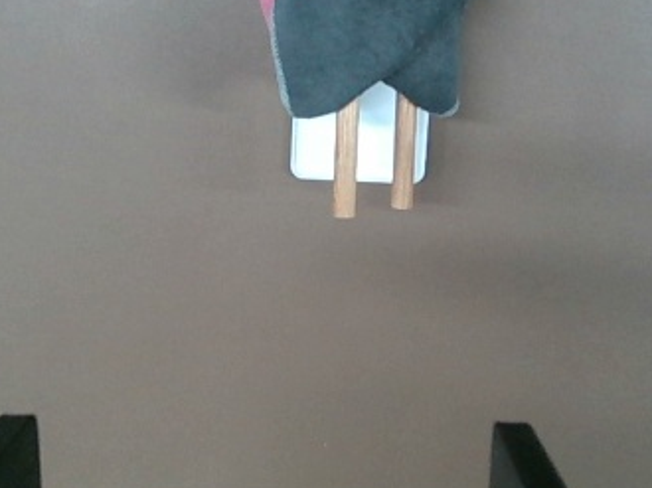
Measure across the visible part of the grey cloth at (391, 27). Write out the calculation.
Actual size ≈ 12.2 cm
Opposite edges: (273, 27), (459, 27)
Size in the image = 459 - 273 = 186 px
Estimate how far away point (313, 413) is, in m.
0.657
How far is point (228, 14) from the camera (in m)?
0.597
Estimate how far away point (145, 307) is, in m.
0.642
